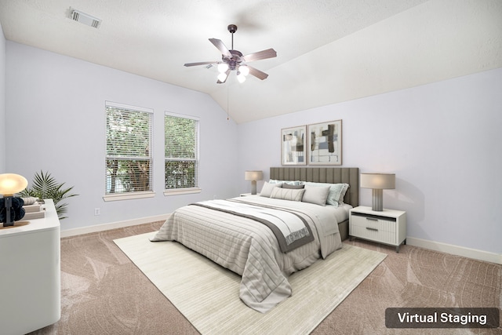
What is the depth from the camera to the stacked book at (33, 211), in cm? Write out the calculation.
Edge pixels: (25, 211), (45, 211)
Physical size parallel to the image plane ≈ 16.7 cm
Apparent size = 45 - 25 = 20 px
Focal length ≈ 230 px
Distance = focal length × physical size / apparent size = 230 × 16.7 / 20 = 192.1 cm
